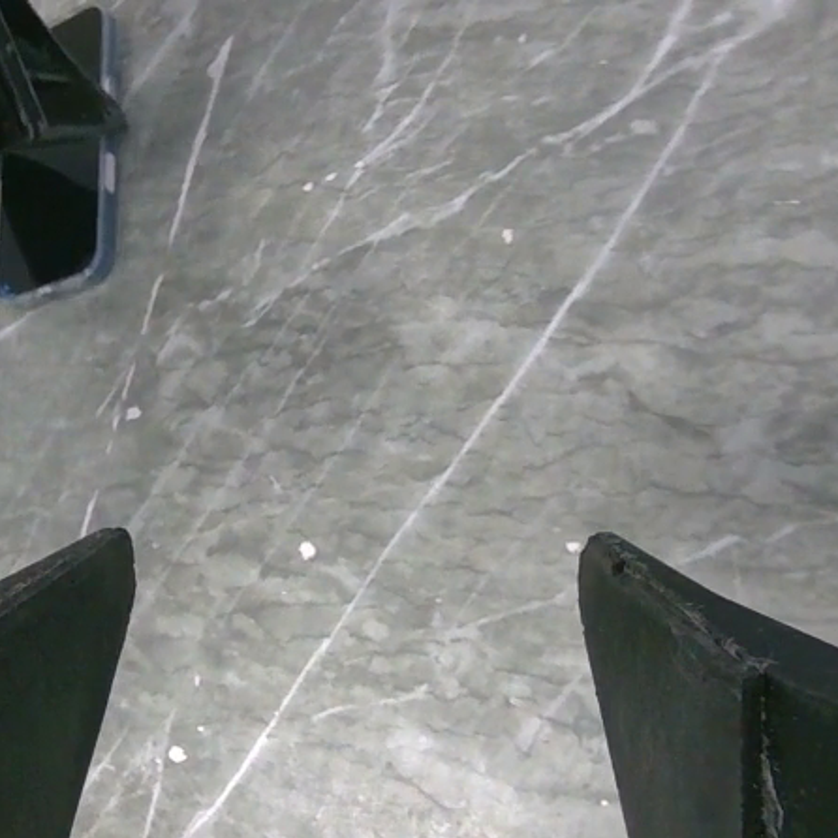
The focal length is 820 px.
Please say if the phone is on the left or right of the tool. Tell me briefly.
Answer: To reach the phone, the hand has to go left.
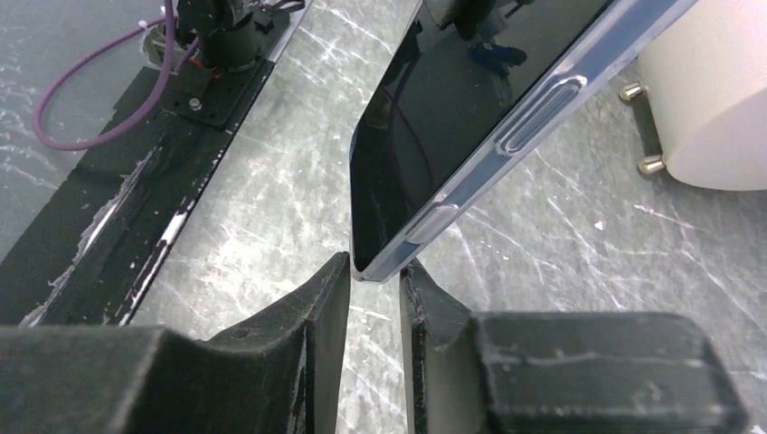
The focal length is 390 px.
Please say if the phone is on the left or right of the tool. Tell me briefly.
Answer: To reach the phone, the hand has to go right.
